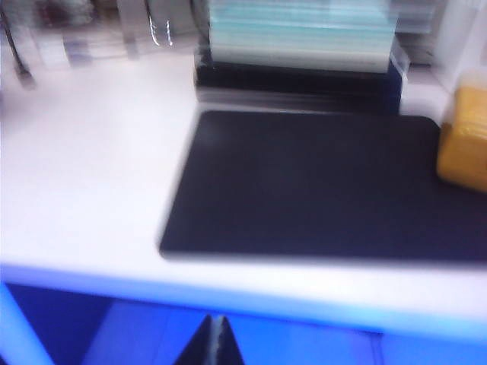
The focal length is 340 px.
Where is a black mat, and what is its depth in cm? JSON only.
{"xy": [304, 185], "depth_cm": 34.6}
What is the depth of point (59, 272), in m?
0.262
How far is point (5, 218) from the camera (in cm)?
30.3
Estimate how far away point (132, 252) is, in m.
0.276
